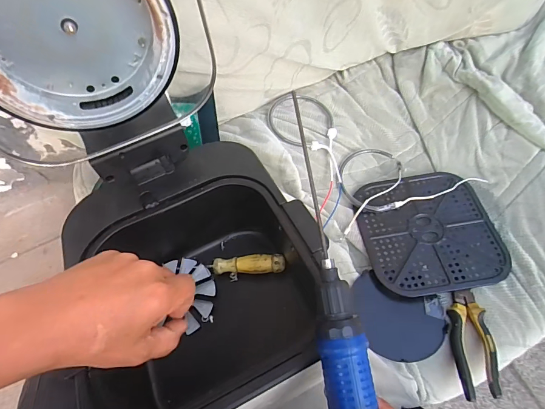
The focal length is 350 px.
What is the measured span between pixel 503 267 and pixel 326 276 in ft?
1.250

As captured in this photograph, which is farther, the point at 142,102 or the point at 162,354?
the point at 142,102

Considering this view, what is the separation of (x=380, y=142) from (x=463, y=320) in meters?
0.347

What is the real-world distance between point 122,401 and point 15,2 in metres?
0.385

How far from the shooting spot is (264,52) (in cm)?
58.4

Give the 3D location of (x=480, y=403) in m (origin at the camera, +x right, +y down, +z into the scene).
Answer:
(0.473, 0.453, 0.785)

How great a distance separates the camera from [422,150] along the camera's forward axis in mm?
662

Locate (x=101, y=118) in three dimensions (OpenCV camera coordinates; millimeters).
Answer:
(-189, -95, 382)

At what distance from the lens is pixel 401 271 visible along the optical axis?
21.39 inches

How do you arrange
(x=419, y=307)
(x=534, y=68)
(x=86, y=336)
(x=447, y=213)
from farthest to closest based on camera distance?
(x=534, y=68)
(x=447, y=213)
(x=419, y=307)
(x=86, y=336)

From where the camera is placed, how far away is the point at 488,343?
485mm

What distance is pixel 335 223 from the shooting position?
0.589m

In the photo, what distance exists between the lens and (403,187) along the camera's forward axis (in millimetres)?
632

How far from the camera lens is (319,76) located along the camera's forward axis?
2.304 ft

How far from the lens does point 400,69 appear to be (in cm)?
72.1

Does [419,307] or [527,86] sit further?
[527,86]

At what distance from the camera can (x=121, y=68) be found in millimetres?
392

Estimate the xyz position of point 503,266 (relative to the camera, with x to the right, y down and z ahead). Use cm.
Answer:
(35.5, 9.6, 53.1)

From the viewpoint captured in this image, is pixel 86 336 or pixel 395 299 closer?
pixel 86 336

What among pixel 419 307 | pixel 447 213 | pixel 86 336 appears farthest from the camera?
pixel 447 213

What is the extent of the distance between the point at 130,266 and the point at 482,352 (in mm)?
478

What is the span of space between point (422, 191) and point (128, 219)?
0.484 meters

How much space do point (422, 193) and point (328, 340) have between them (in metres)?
0.413
